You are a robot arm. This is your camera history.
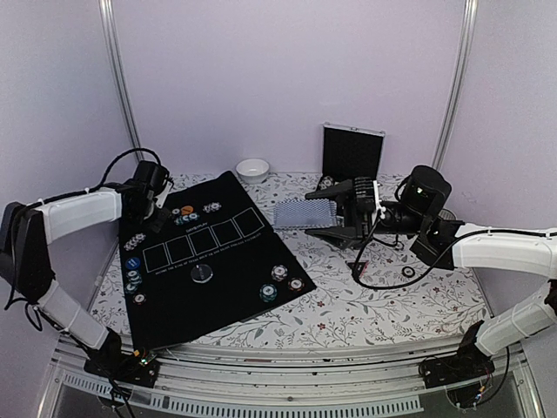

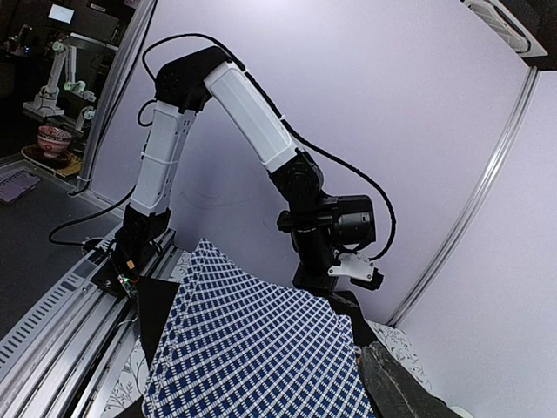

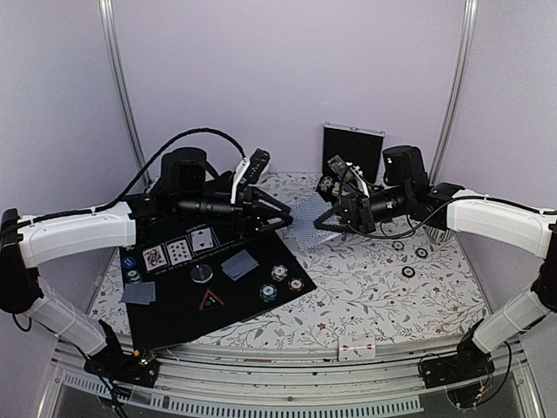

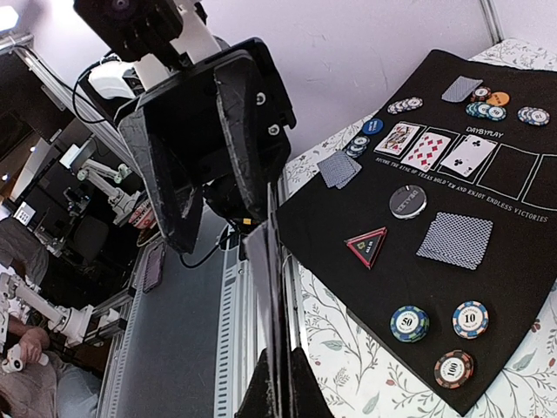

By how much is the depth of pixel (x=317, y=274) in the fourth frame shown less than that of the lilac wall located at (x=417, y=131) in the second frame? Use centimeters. 24.3 cm
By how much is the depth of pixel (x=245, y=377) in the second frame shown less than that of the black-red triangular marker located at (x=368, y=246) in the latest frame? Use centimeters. 34.7 cm
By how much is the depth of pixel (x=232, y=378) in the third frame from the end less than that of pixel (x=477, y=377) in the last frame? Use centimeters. 14.8 cm
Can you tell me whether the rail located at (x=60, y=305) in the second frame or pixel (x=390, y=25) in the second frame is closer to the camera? the rail located at (x=60, y=305) in the second frame
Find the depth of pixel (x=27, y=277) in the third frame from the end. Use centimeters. about 37.1 cm
